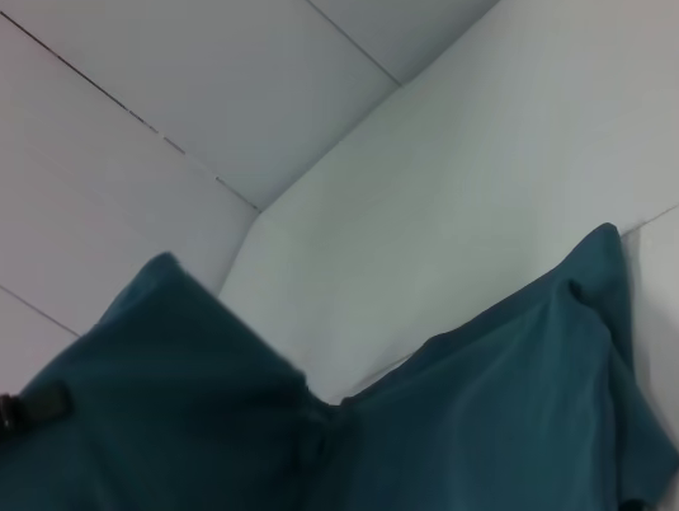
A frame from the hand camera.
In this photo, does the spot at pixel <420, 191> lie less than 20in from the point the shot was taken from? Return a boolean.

false

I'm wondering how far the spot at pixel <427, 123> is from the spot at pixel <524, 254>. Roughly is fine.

16in or so.

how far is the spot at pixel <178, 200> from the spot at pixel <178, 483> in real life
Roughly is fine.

Somewhere around 33in.

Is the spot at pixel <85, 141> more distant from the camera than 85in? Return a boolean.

false

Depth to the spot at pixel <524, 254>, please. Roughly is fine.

21in.

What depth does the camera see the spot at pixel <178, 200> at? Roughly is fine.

That's 51in.

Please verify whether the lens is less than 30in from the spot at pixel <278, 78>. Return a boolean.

false

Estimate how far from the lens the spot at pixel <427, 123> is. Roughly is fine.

The depth is 36in.

